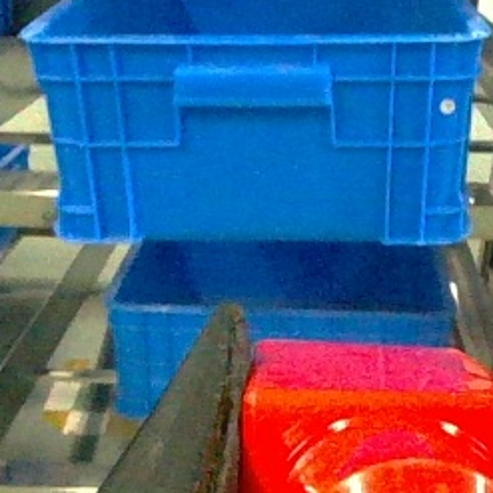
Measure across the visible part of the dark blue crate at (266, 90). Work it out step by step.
True span ~ 30.0 cm
Edges: (44, 90), (470, 90)
Span in pixels = 470 - 44 = 426 px
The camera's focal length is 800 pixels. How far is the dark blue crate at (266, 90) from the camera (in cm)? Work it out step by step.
Distance = focal length * true span / span in pixels = 800 * 30.0 / 426 = 56.3 cm
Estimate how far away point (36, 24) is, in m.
0.578
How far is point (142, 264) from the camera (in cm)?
110.4
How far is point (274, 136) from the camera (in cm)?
57.1
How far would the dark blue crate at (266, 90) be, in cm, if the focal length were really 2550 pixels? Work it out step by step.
Distance = focal length * true span / span in pixels = 2550 * 30.0 / 426 = 179.6 cm
